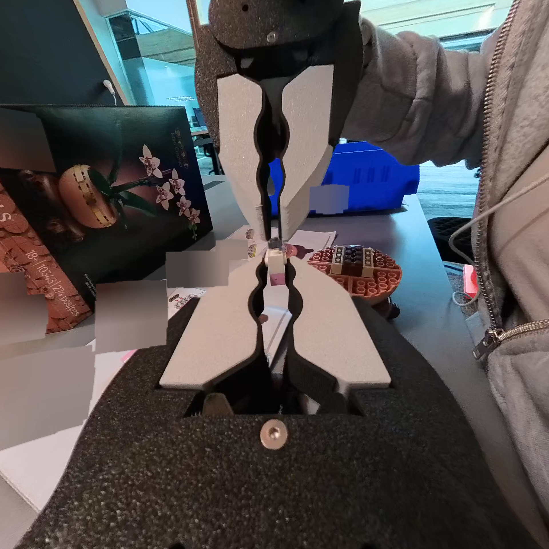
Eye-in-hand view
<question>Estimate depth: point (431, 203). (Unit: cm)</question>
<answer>Roughly 230.7 centimeters</answer>
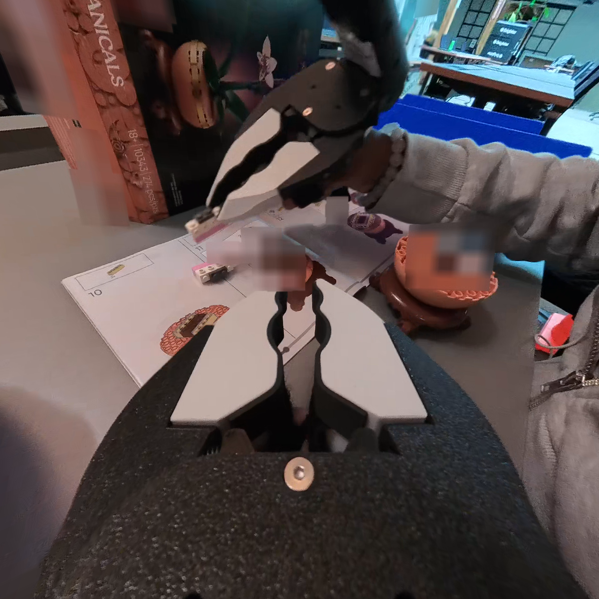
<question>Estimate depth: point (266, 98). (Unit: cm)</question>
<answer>Roughly 20.5 centimeters</answer>
